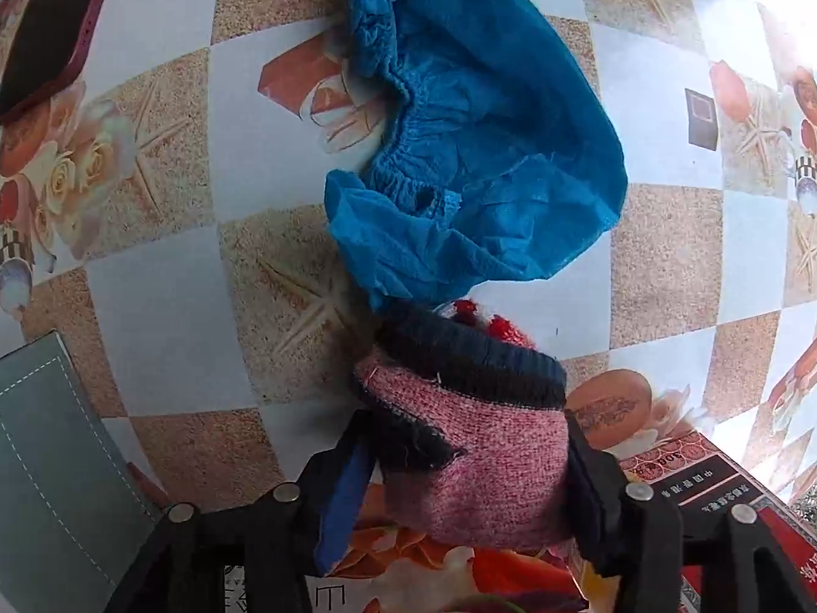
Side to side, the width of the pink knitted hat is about 0.047 m.
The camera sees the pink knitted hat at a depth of 0.082 m.
